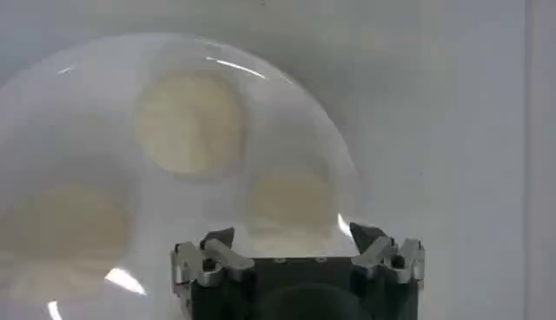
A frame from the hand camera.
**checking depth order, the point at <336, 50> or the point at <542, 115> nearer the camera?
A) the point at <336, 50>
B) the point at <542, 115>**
A

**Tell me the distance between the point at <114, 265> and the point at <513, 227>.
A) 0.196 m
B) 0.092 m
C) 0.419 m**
C

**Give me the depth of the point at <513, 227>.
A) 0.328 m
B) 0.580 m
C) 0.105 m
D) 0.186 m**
A

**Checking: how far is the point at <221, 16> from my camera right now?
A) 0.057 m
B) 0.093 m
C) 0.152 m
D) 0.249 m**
D

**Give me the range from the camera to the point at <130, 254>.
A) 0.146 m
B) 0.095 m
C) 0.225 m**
C

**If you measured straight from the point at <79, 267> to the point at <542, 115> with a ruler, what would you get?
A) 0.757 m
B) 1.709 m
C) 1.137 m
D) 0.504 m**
D

